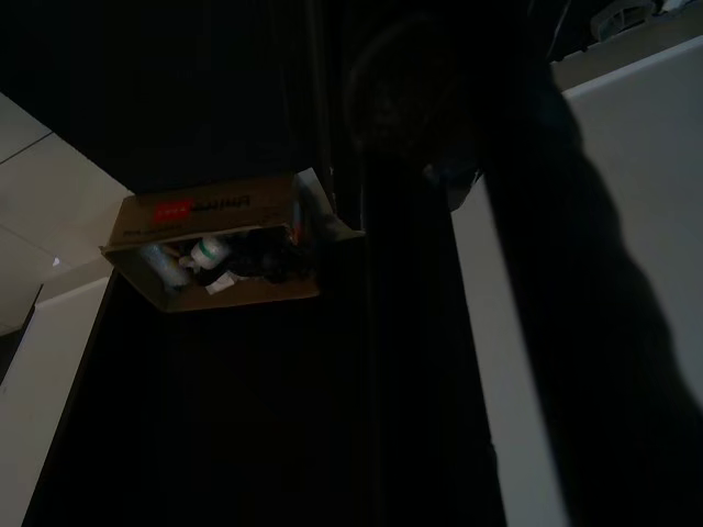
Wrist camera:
Who's closer to the camera, the spot at pixel x=609, y=33 or the spot at pixel x=70, y=391? Answer: spot at pixel x=609, y=33
What's the distance from my viewpoint to the spot at pixel x=114, y=228 in centimetres? Just the number. Answer: 85.7
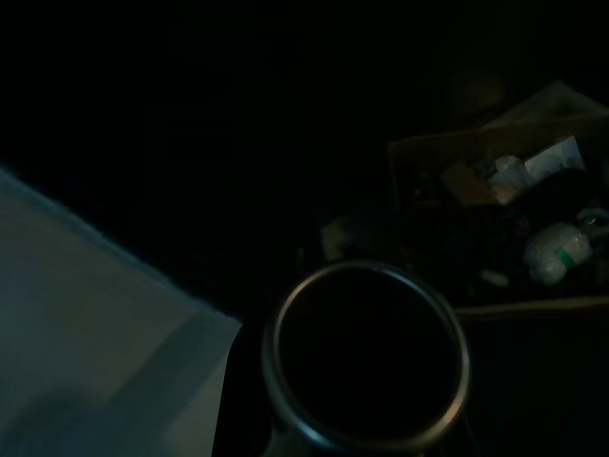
What's the distance from my viewpoint to the spot at pixel x=451, y=239 in centimetres? Just the number. Answer: 52.6
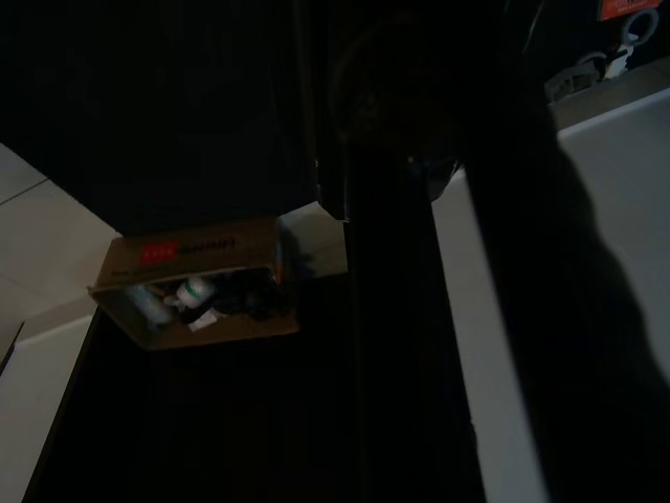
What's the distance from my viewpoint to the spot at pixel x=200, y=249 in centimetres? Just the number. Answer: 84.3
